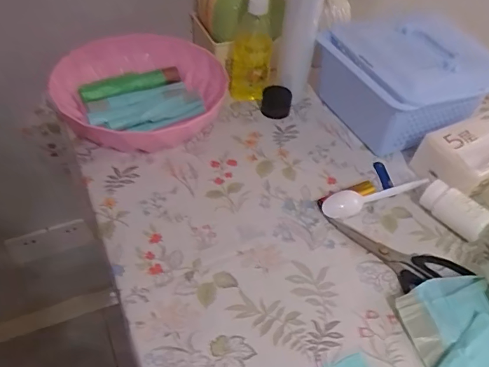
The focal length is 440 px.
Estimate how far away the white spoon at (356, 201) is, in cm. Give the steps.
Opposite edges: (323, 213), (427, 178)
Real size across the view ≈ 14.1 cm
Size in pixels = √((427 - 323)² + (213 - 178)²) = 110 px
Depth = focal length × real size / size in pixels = 440 × 14.1 / 110 = 56.4 cm
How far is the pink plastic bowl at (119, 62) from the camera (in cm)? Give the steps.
Opposite edges: (47, 87), (227, 87)
Real size across the view ≈ 26.3 cm
Size in pixels = 227 - 47 = 180 px
Depth = focal length × real size / size in pixels = 440 × 26.3 / 180 = 64.3 cm
